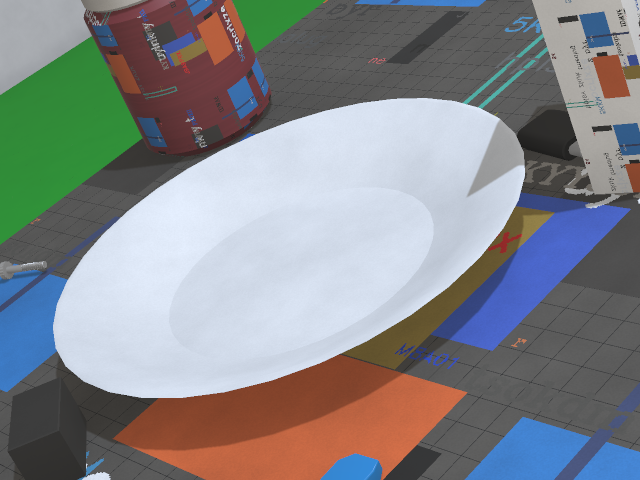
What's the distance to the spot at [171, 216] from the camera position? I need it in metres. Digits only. 0.712
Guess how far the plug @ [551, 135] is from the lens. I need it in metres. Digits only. 0.650
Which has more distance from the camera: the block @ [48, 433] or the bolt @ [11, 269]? bolt
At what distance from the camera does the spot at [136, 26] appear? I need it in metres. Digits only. 0.760
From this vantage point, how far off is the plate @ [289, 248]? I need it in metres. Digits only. 0.665
